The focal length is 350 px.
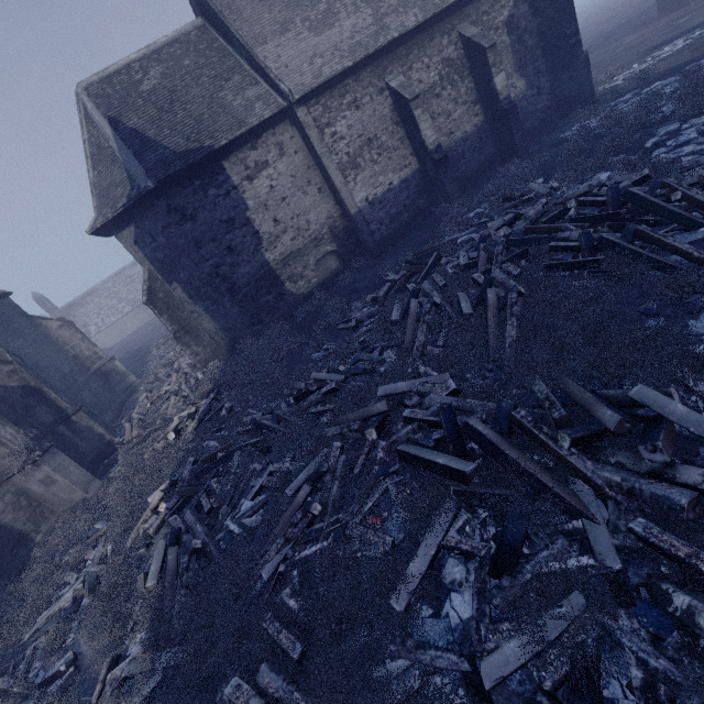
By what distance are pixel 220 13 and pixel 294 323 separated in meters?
12.3

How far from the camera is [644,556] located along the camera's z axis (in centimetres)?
333

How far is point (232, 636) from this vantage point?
16.4 ft

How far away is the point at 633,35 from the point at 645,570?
133ft

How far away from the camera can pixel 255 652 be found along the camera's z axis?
4418 mm

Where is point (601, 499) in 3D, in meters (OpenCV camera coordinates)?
(2.75, 1.63, 3.88)

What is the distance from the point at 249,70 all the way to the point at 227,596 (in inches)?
687

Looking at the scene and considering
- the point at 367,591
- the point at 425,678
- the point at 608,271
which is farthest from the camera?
the point at 608,271

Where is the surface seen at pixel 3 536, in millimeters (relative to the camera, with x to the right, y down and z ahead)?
(-10037, 5312, 10148)

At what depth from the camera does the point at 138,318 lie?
58.7 m

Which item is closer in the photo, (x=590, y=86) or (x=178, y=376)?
(x=178, y=376)

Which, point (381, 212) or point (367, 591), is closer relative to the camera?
point (367, 591)

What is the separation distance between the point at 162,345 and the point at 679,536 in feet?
100

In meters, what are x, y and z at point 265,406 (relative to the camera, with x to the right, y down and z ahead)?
(-2.48, 1.57, 10.12)

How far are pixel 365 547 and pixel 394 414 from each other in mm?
2622

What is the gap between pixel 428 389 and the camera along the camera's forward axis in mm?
6504

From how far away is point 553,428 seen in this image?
4.77 m

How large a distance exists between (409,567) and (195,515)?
4972 millimetres

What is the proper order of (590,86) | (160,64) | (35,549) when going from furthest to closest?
(590,86) → (160,64) → (35,549)

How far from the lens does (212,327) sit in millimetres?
16438

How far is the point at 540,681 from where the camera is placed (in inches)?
121

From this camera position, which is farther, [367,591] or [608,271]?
[608,271]

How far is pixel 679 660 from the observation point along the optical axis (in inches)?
109
